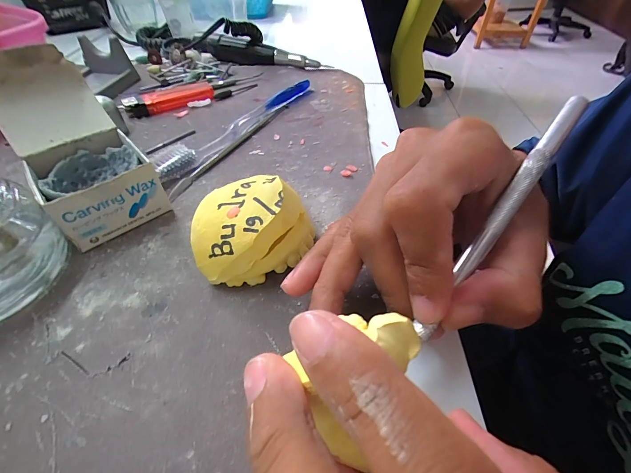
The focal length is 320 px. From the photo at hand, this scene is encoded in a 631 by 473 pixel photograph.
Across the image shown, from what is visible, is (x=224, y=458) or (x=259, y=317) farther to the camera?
(x=259, y=317)

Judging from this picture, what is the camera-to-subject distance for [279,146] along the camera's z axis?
25.3 cm

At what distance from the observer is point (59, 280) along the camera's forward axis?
0.540 feet

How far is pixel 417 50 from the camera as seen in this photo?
3.975ft

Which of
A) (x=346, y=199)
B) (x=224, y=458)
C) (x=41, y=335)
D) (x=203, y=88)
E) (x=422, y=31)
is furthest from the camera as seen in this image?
(x=422, y=31)

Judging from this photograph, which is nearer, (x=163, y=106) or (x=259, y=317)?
(x=259, y=317)

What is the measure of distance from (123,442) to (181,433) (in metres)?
0.021

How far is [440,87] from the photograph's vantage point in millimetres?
2064

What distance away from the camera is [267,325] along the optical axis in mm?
147

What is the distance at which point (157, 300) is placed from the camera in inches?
6.16

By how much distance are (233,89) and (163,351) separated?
27.2 cm

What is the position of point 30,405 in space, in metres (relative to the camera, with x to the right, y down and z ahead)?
(-0.111, 0.066, 0.124)

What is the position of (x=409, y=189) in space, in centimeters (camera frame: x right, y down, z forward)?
(3.0, -1.5, 10.1)

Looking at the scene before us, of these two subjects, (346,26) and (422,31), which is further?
(422,31)

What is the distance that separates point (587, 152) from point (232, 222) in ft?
0.966

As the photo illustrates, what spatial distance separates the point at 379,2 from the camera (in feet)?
3.396

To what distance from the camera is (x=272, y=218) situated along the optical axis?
0.148 m

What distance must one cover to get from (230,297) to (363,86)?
0.277m

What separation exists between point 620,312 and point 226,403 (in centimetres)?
26.9

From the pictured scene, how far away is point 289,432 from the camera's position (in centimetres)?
6.4

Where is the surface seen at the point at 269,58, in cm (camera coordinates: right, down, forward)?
(-5.2, -20.1, 35.9)

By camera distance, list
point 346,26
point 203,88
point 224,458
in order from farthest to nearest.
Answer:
1. point 346,26
2. point 203,88
3. point 224,458

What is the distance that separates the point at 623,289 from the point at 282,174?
25.6 centimetres
